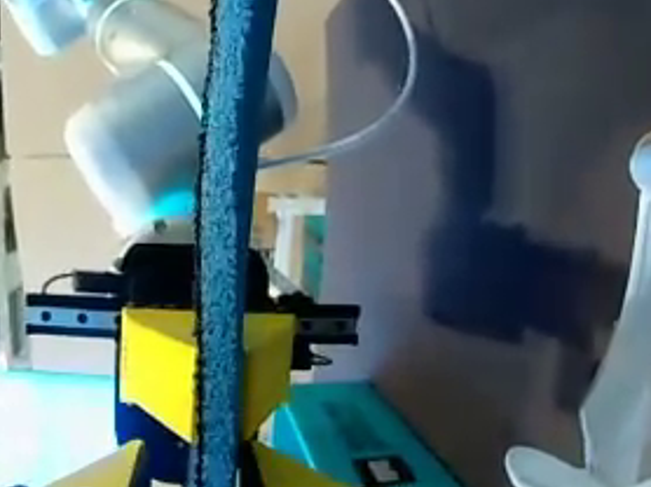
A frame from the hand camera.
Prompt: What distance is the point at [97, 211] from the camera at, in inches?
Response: 81.2 inches.

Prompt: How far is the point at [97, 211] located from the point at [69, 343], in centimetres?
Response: The distance is about 75.3 centimetres.

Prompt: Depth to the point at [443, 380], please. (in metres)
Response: The camera is 0.516 metres from the point at [443, 380].

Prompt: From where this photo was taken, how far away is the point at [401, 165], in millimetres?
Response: Close to 649 millimetres.

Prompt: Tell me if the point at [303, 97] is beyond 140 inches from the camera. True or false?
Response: false

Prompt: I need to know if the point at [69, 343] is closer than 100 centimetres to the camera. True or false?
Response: false

